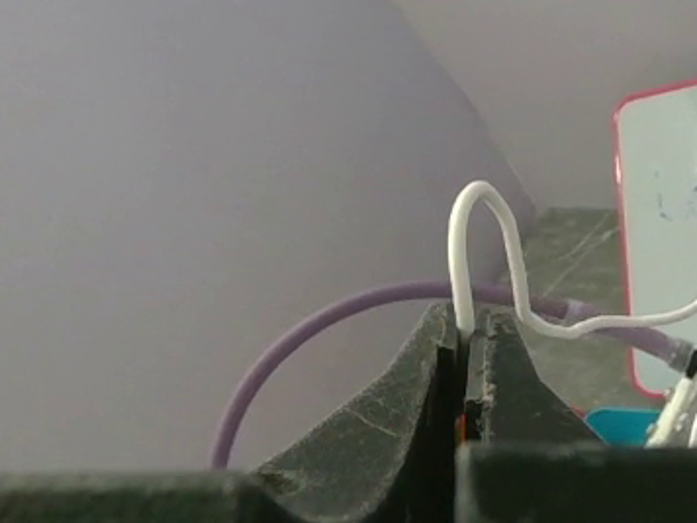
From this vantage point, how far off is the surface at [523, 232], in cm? 117 cm
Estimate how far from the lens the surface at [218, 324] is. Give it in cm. 95 cm
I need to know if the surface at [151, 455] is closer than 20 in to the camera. nope
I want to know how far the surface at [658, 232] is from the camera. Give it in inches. 31 in
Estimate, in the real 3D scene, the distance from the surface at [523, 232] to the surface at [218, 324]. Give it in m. 0.45 m
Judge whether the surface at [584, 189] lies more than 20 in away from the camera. yep
